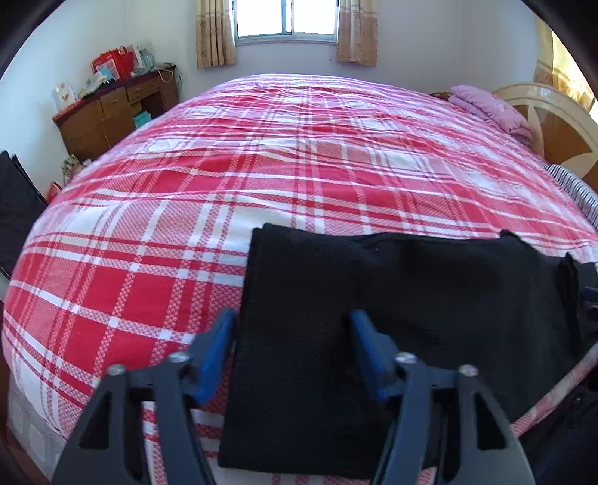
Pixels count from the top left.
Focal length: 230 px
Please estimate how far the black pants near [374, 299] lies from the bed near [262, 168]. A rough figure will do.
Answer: Roughly 16 centimetres
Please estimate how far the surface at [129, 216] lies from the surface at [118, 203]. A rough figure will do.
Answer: Roughly 4 centimetres
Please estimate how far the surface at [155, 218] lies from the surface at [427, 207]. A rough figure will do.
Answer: Roughly 24 centimetres
